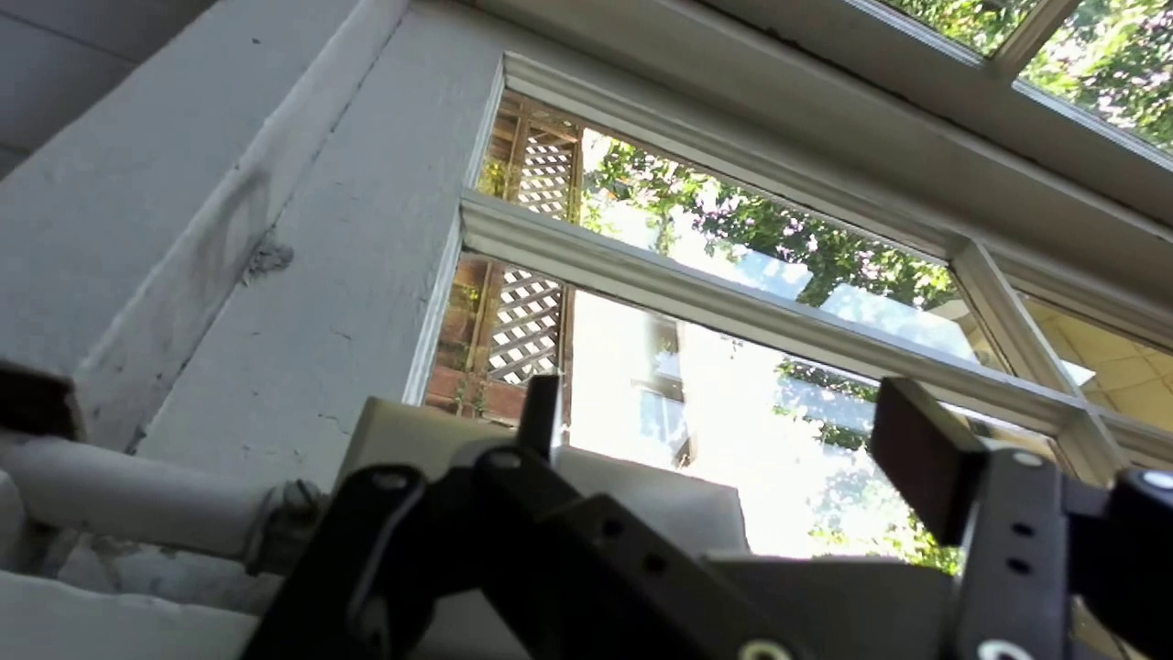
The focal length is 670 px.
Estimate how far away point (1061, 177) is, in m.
0.614
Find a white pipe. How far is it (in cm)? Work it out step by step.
Position in the image: (99, 491)
Opposite edges: (118, 537), (136, 457)
Size in the image = √((136 - 118)² + (537 - 457)²) = 82 px
True size ≈ 1.8 cm
Depth = focal length × true size / size in the image = 670 × 1.8 / 82 = 14.7 cm
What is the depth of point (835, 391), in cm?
38.2
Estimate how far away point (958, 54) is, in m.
0.561
